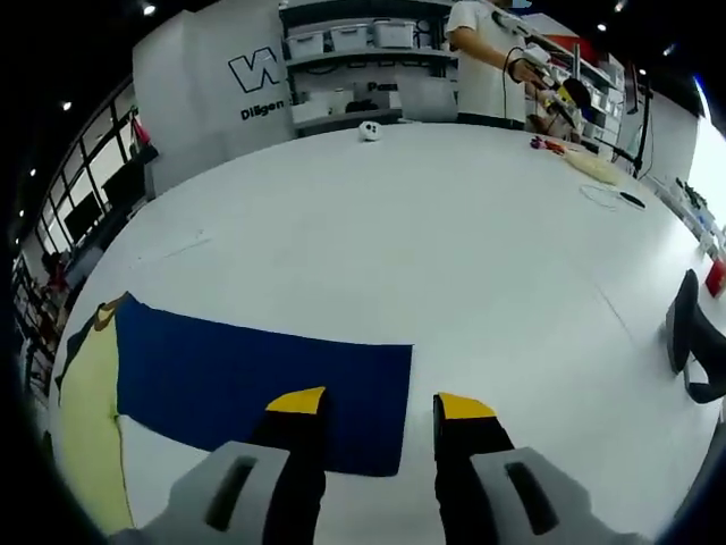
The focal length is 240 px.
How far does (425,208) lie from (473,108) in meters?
0.876

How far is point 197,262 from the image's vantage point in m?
0.253

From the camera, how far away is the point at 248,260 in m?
0.241

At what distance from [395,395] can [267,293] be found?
144 mm

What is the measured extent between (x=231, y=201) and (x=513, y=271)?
46.6 centimetres

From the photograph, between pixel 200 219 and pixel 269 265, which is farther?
pixel 200 219

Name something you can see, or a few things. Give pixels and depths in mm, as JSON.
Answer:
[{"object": "blue sleeve", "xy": [261, 380], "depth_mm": 145}]

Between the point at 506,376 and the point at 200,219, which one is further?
the point at 200,219

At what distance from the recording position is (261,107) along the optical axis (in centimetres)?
165.7

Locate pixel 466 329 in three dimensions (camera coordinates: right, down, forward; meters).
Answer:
(0.065, 0.033, 0.162)

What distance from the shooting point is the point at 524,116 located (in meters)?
0.748

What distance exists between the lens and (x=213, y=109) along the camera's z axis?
145.9cm

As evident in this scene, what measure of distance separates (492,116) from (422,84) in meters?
0.952

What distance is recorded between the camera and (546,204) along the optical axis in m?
0.284

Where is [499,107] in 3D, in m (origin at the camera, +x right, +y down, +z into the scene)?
(0.520, -0.751, 0.706)

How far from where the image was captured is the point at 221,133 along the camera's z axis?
167.2 cm

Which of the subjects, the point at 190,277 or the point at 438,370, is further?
the point at 190,277

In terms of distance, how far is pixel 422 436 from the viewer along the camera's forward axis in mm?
115
